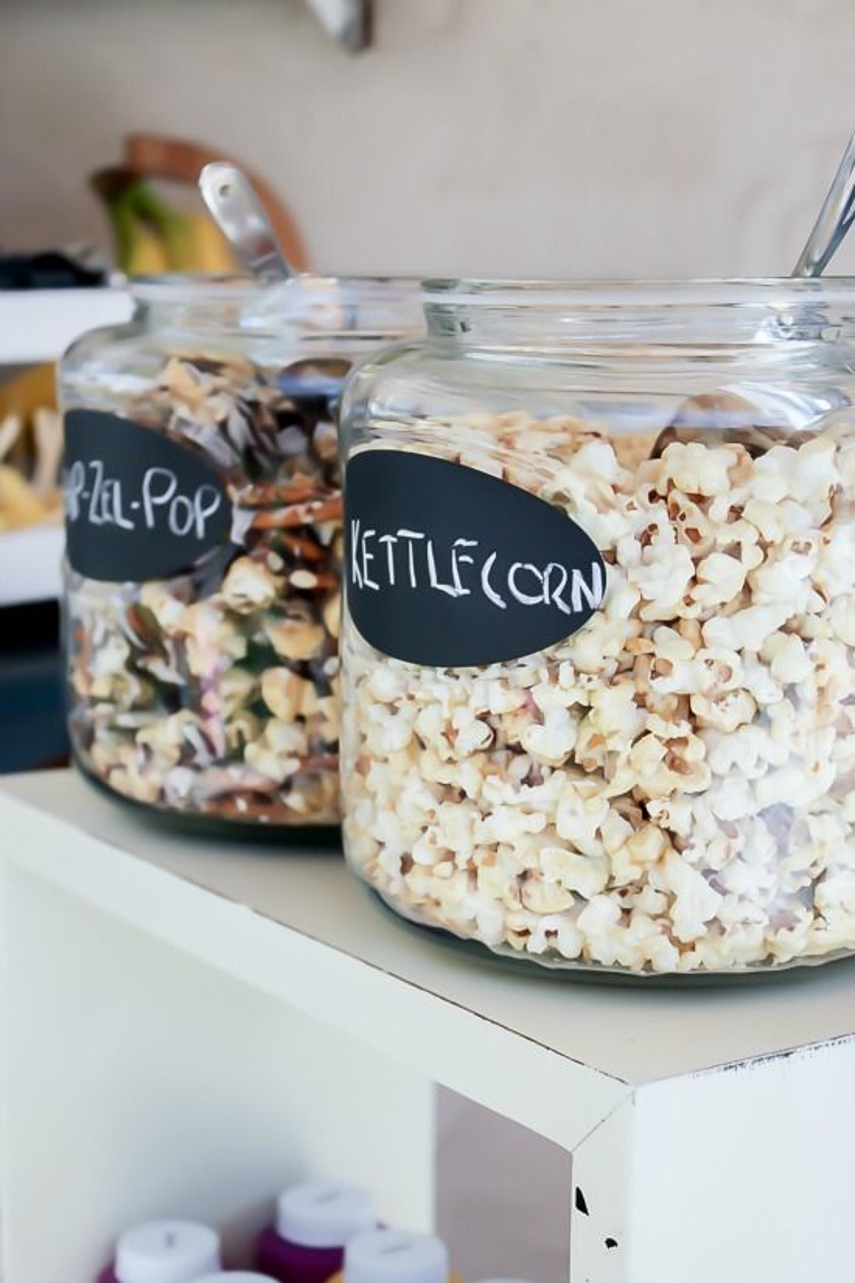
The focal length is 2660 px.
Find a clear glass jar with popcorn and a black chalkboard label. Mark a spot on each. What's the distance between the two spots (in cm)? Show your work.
Clear glass jar with popcorn: pixel (215, 541), depth ≈ 106.0 cm
Black chalkboard label: pixel (460, 562), depth ≈ 93.7 cm
Offset across the image ≈ 9.7 cm
Depth offset = 106.0 - 93.7 = 12.3 cm
Total distance = √(offset across the image² + depth offset²) = √(9.7² + 12.3²) = 15.7 cm
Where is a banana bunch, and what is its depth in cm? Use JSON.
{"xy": [160, 232], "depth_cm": 173.7}
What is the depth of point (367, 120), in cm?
151.2
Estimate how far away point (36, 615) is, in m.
1.647
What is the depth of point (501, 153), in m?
1.412
